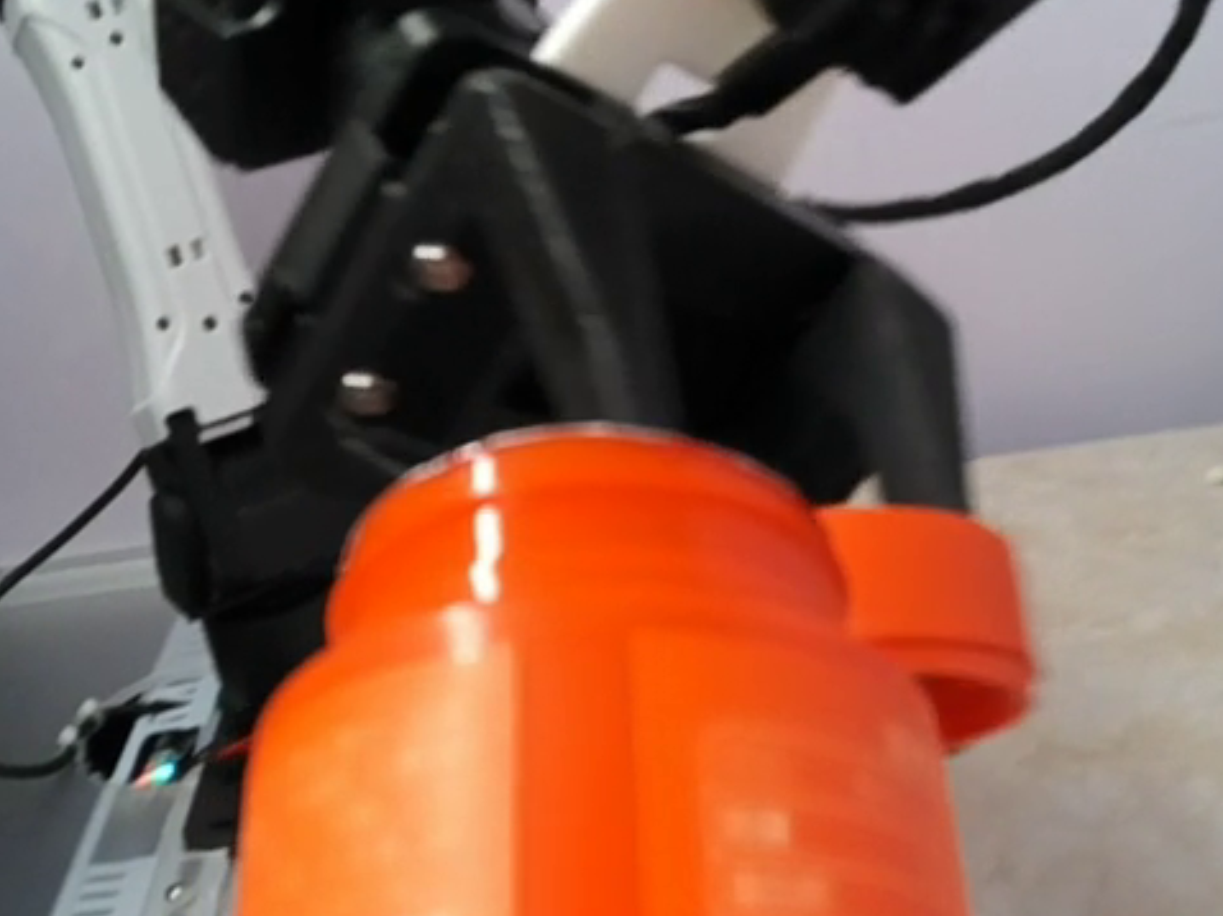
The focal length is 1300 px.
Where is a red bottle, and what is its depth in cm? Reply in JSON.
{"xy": [602, 884], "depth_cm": 6.6}
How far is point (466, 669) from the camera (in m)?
0.07
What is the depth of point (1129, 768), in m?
0.48
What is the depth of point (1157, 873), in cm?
42.3
